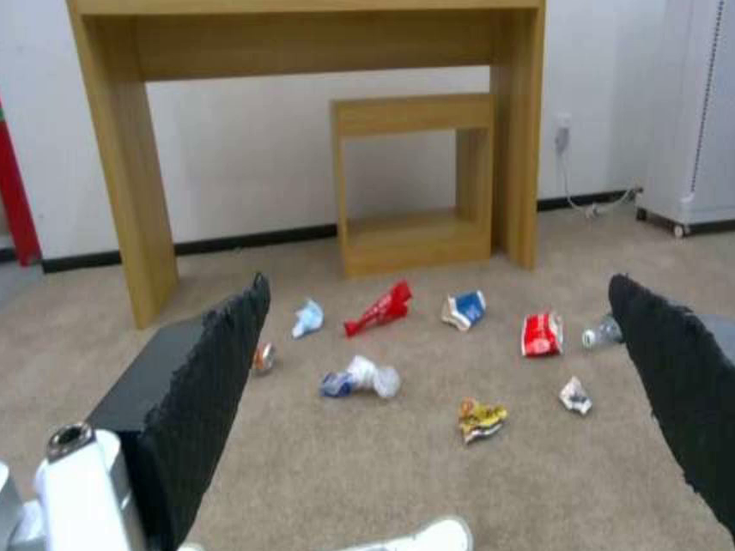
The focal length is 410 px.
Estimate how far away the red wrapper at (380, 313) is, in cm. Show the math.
Physical span ≈ 20.8 cm
Edge pixels: (350, 336), (410, 292)
Span in pixels = √((410 − 350)² + (336 − 292)²) = 74 px
Depth = focal length × physical span / span in pixels = 410 × 20.8 / 74 = 115.2 cm
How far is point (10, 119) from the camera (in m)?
1.581
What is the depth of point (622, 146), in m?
2.196
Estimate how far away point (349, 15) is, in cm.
146.9
